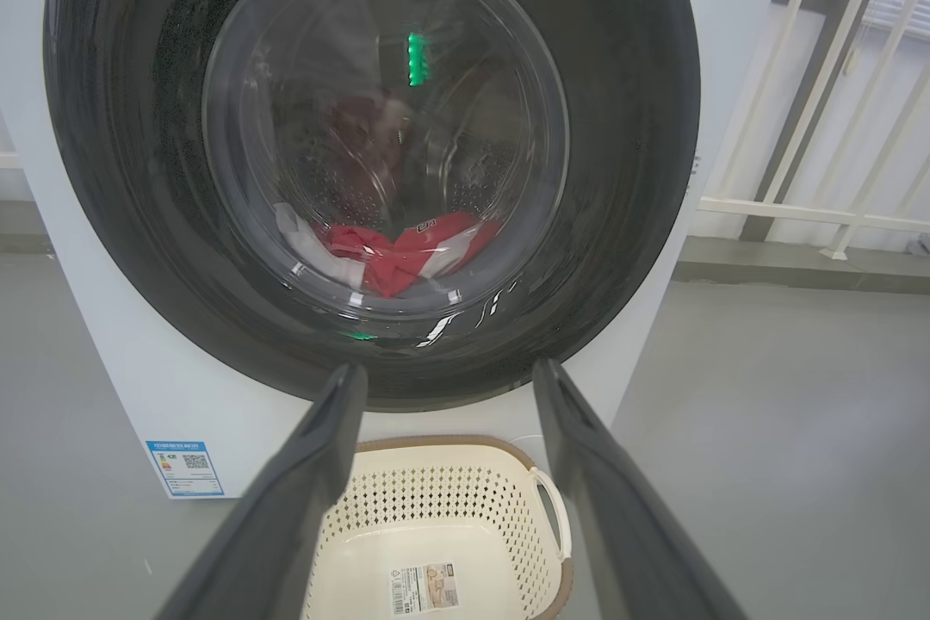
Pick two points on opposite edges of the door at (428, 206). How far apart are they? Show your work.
Real size ~ 47.2 cm
Opposite edges: (82, 206), (679, 206)
Size in the image = 679 - 82 = 597 px
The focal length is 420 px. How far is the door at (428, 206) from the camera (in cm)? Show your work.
Depth = focal length * real size / size in the image = 420 * 47.2 / 597 = 33.2 cm
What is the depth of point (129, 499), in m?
0.51
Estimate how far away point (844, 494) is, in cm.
75.3
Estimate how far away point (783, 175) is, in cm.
125.5
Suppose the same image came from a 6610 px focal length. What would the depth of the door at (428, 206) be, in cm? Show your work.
Depth = focal length * real size / size in the image = 6610 * 47.2 / 597 = 522.6 cm
